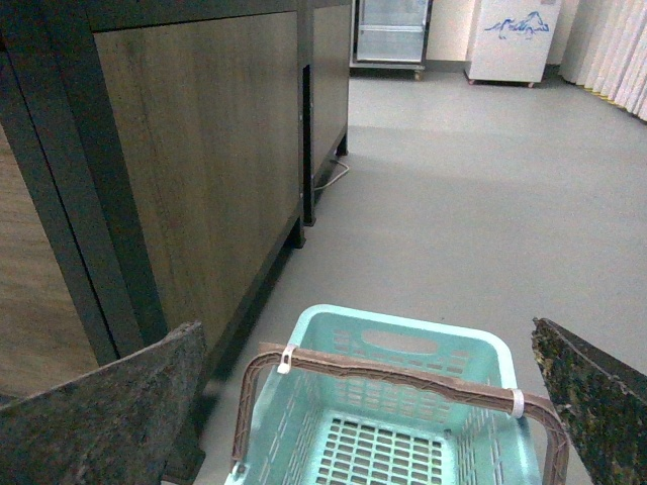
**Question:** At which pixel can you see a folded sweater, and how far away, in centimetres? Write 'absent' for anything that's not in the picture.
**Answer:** absent

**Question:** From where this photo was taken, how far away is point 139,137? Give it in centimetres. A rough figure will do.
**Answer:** 36 centimetres, roughly.

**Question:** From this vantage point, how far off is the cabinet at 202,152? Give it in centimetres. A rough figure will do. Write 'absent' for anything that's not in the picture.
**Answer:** Estimated at 49 centimetres.

